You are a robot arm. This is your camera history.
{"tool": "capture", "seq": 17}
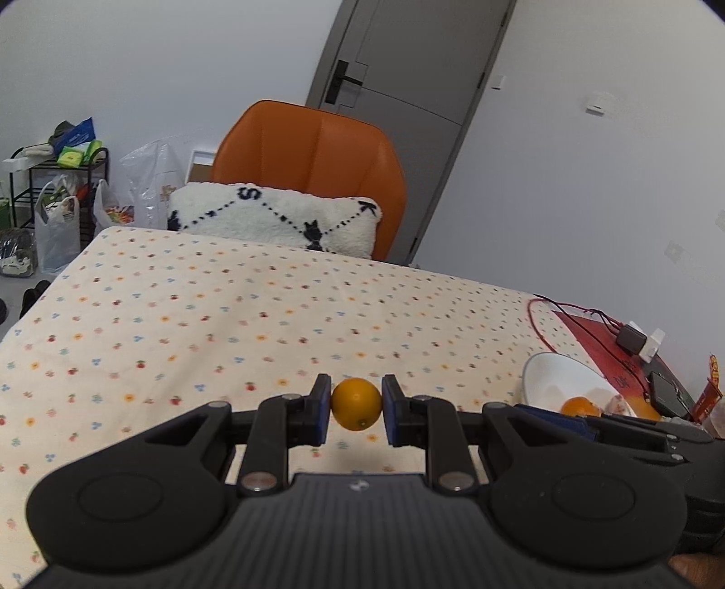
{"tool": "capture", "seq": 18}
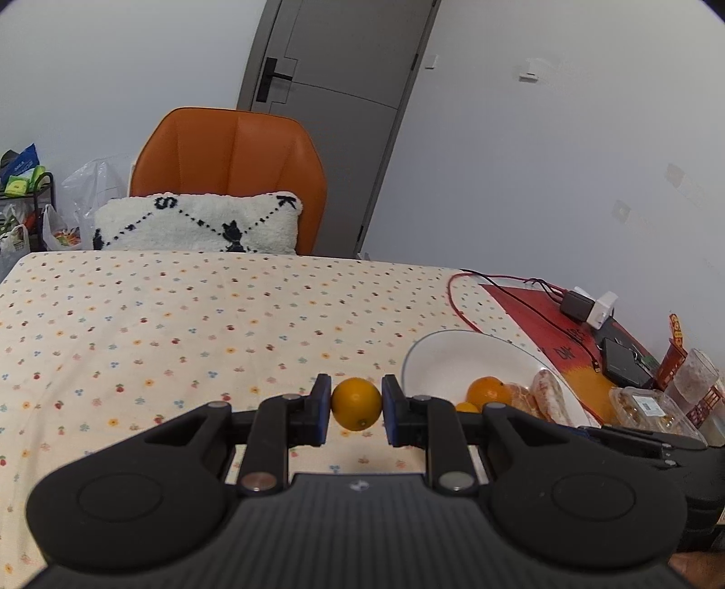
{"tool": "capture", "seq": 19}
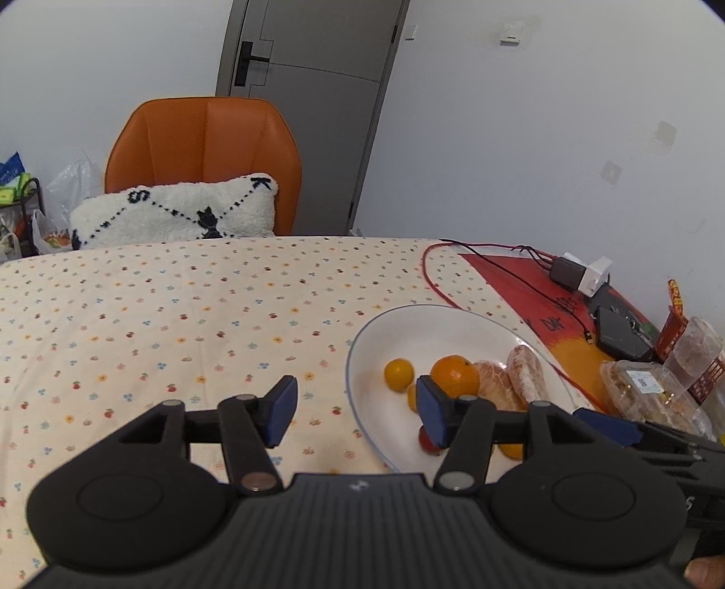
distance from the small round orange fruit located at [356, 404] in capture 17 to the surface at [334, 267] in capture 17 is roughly 298 mm
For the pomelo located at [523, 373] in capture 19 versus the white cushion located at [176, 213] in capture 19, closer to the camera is the pomelo.
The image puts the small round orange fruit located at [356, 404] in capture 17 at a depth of 133 mm.
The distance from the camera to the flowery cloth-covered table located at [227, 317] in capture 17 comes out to 280 mm.
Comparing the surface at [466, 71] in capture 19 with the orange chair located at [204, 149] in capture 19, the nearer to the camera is the orange chair located at [204, 149] in capture 19.
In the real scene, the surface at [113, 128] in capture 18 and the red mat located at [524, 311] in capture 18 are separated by 1846 mm, point to point.
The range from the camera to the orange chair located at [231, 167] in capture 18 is 750 mm.
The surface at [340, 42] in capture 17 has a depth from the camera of 1268 mm.
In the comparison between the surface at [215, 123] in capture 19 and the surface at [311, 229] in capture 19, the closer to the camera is the surface at [215, 123] in capture 19.
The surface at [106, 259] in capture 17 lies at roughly 284 mm from the camera.
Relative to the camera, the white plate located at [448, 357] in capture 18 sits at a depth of 323 mm.
